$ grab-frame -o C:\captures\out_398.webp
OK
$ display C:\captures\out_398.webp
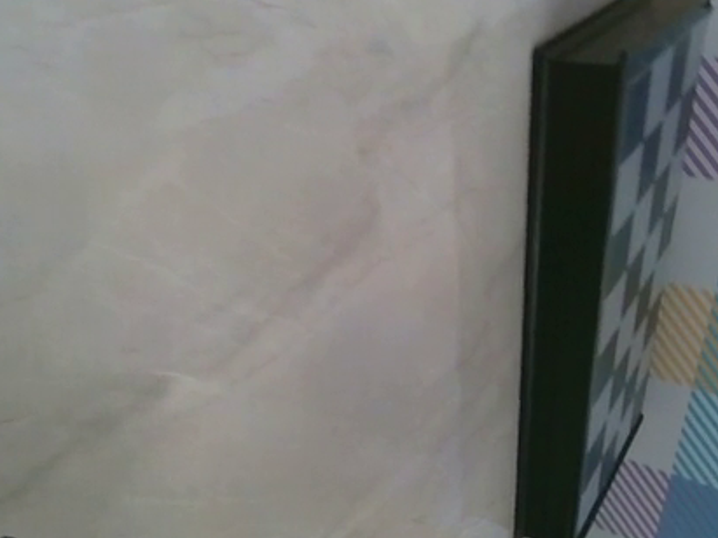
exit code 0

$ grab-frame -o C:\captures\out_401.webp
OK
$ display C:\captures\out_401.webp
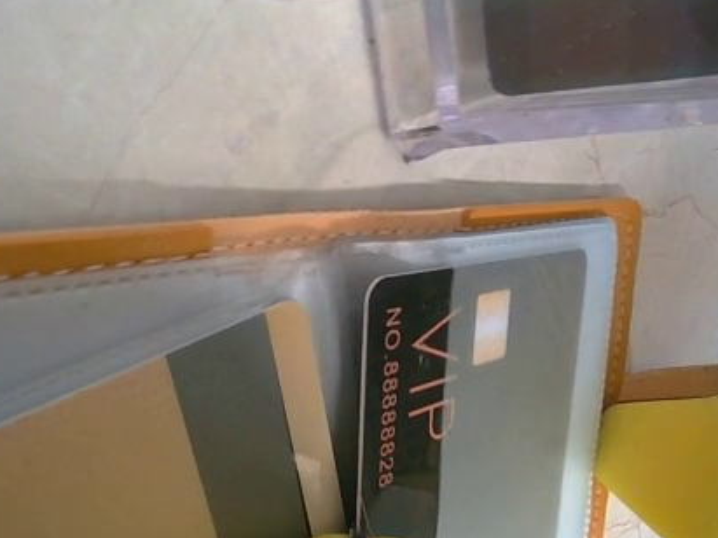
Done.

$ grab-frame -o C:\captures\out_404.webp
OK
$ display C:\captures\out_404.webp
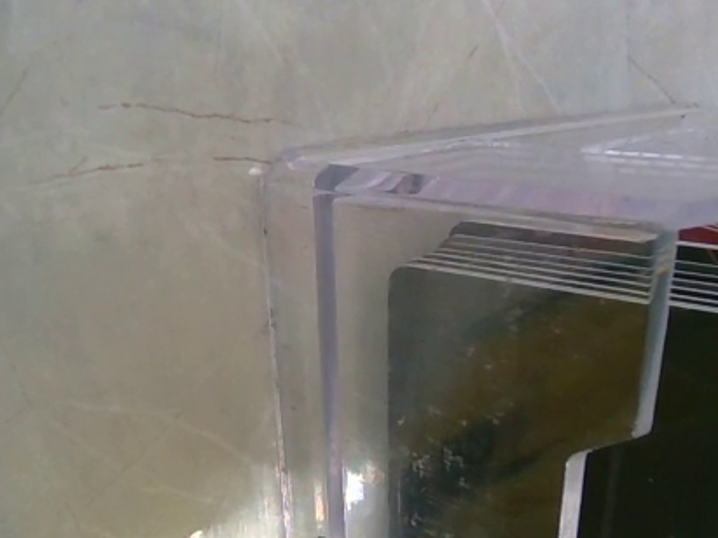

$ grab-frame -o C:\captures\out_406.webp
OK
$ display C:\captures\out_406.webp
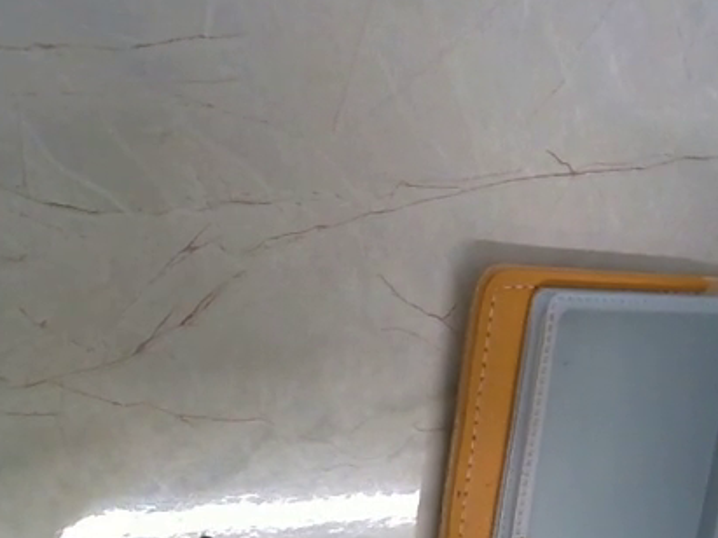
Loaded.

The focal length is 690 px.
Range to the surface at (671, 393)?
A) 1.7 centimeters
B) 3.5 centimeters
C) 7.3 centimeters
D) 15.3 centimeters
D) 15.3 centimeters
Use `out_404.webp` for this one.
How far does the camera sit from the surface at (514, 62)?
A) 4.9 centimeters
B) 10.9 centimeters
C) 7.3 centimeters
B) 10.9 centimeters
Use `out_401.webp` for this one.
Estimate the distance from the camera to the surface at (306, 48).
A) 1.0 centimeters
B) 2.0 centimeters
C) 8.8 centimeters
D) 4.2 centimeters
C) 8.8 centimeters
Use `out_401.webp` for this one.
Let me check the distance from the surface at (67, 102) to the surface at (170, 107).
1.1 centimeters
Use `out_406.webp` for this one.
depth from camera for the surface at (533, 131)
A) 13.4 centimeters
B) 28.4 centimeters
A) 13.4 centimeters
